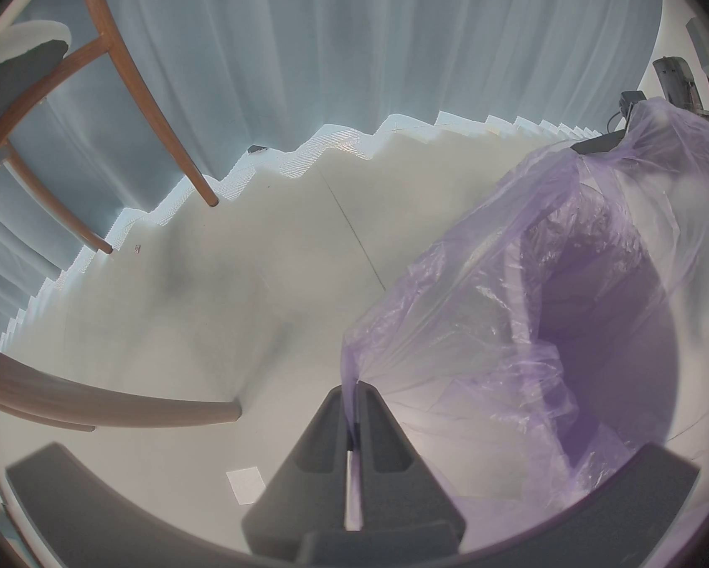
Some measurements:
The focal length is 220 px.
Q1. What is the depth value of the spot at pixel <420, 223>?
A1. 0.415 m

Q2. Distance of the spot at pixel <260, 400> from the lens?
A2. 0.288 m

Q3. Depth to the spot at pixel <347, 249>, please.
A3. 0.393 m

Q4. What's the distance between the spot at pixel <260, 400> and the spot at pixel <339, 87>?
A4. 0.668 m

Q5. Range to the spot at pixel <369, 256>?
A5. 0.386 m

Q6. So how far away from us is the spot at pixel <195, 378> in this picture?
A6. 0.297 m

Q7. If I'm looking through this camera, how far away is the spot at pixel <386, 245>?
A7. 0.395 m

